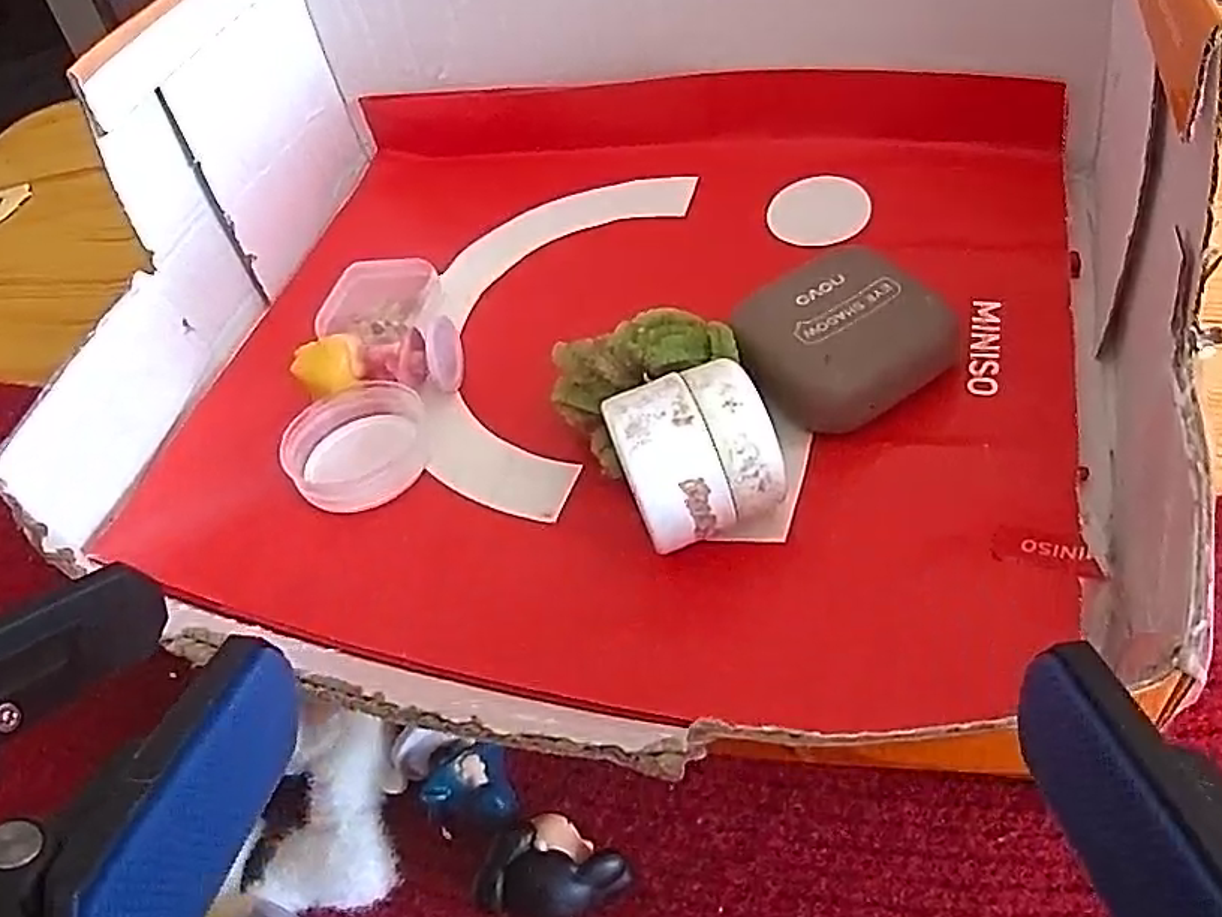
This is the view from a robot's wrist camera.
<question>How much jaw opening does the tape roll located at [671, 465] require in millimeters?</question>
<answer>~19mm</answer>
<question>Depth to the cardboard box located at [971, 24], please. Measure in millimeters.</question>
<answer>~252mm</answer>
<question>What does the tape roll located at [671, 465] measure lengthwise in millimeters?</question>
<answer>~34mm</answer>
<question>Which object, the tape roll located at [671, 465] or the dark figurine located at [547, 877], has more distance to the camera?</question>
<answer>the tape roll</answer>
